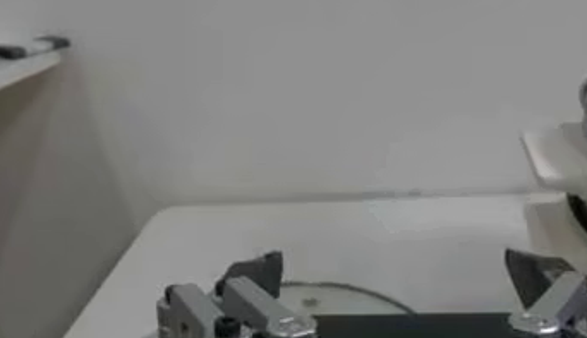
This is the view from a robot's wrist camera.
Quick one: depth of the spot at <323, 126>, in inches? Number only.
27.6

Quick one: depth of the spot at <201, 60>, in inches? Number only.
27.2

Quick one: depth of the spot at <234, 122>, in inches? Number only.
28.2

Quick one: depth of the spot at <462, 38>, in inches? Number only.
24.9

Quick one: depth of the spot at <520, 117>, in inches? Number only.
26.0

